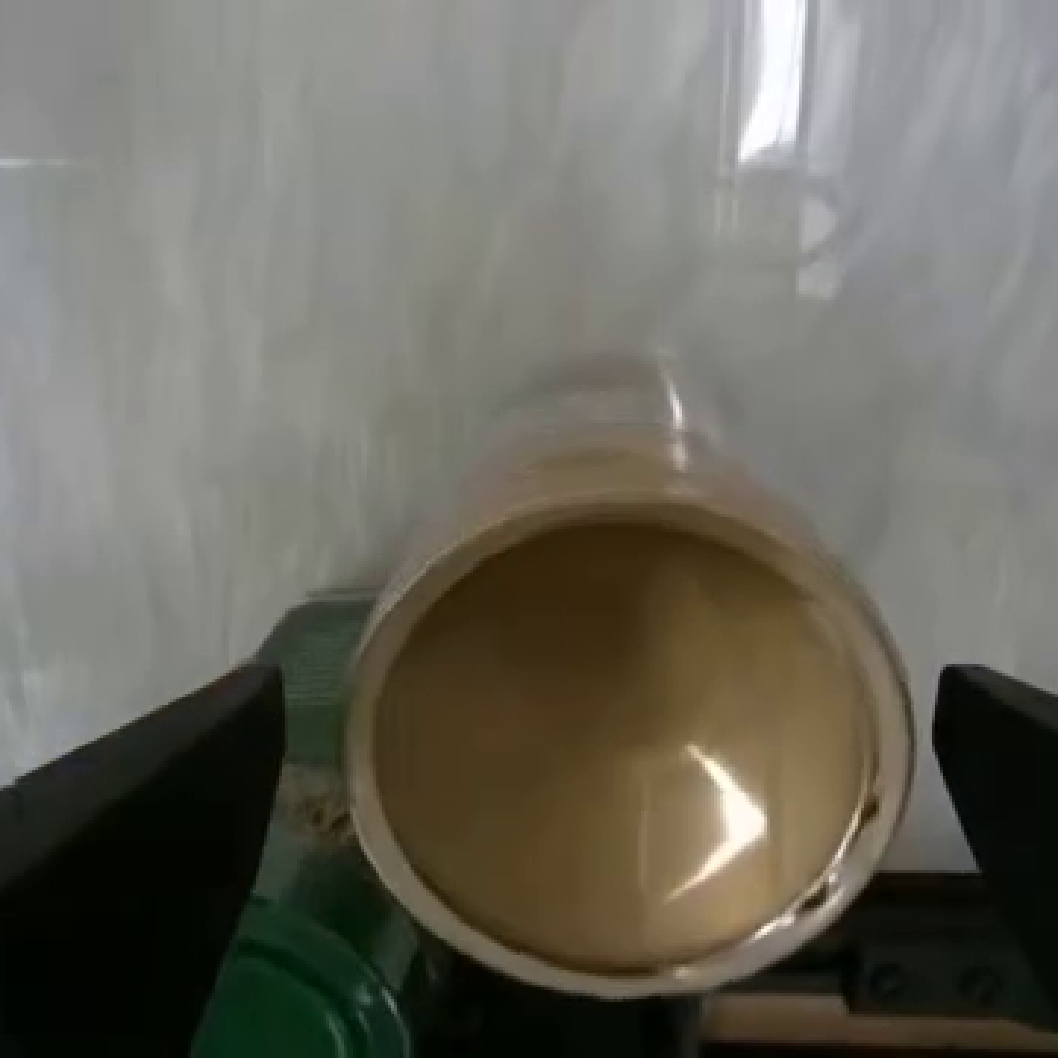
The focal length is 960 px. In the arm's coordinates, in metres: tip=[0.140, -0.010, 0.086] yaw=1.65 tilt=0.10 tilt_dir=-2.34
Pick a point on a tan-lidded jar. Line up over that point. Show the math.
Tan-lidded jar: at (615, 733)
Spot straight below the gripper: (616, 703)
Gap right in the picture ≈ 0.000 m
Gap up in the picture ≈ -0.001 m
Picture right, in the arm's axes = (cos(yaw), sin(yaw)) = (cos(1.65), sin(1.65)) = (-0.079, 0.997)
Picture up, in the arm's axes = (-sin(yaw), cos(yaw)) = (-0.997, -0.079)
Move = gap right × picture right + gap up × picture up = 0.000 × (-0.079, 0.997) + (-0.001) × (-0.997, -0.079) = (0.001, 0.000) m
Target = tip + move = (0.140, -0.010) + (0.001, 0.000) = (0.141, -0.010) m
Distance to move = √(0.001² + 0.000²) = 0.001 m
Lined up to begin with (within 0.02 m)? 0.001 < 0.02, so yes
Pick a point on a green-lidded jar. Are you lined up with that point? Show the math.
Green-lidded jar: at (295, 941)
Spot straight below the gripper: (616, 703)
Gap right in the picture ≈ -0.038 m
Gap up in the picture ≈ -0.029 m
Picture right, in the arm's axes = (cos(yaw), sin(yaw)) = (cos(1.65), sin(1.65)) = (-0.079, 0.997)
Picture up, in the arm's axes = (-sin(yaw), cos(yaw)) = (-0.997, -0.079)
Move = gap right × picture right + gap up × picture up = -0.038 × (-0.079, 0.997) + (-0.029) × (-0.997, -0.079) = (0.032, -0.036) m
Target = tip + move = (0.140, -0.010) + (0.032, -0.036) = (0.172, -0.046) m
Distance to move = √(0.032² + (-0.036)²) = 0.048 m
Lined up (within 0.02 m)? 0.048 ≥ 0.02, so no
